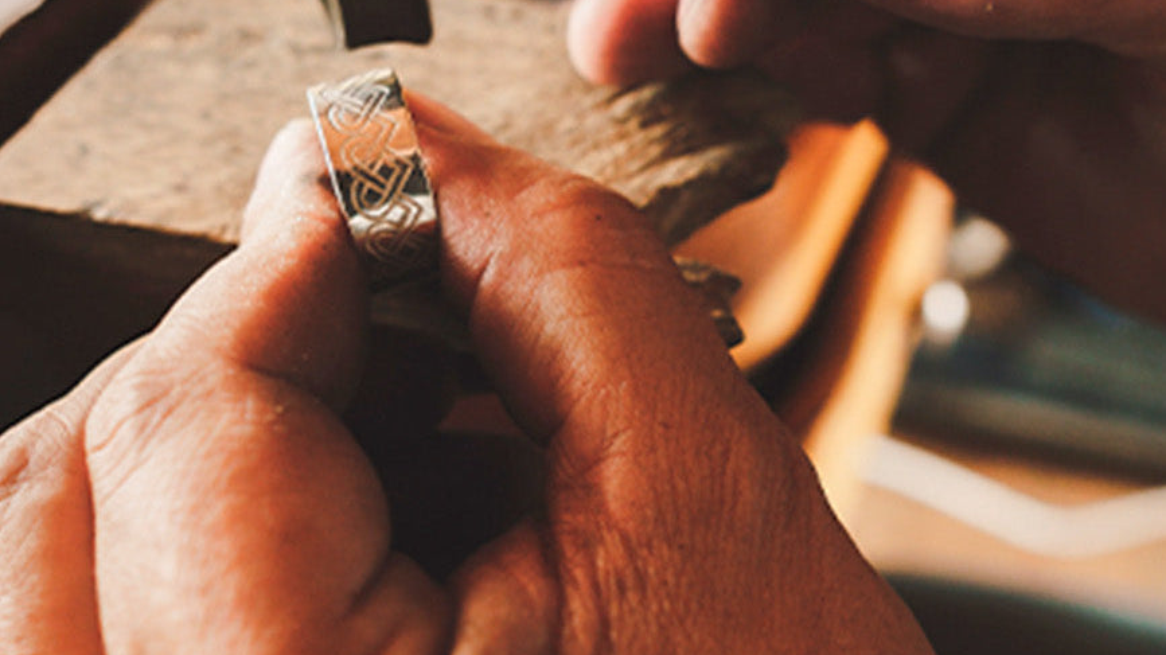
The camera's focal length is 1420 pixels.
<question>What would a ruler say the silver ring is, lengthwise? Roughly is fine.</question>
<answer>19mm</answer>
<question>How wide is the silver ring, so I know how far to open the claw? Roughly is fine.</question>
<answer>9mm</answer>
<question>Looking at this photo, is the notched wooden block or the silver ring farther from where the picture was taken?</question>
<answer>the notched wooden block</answer>
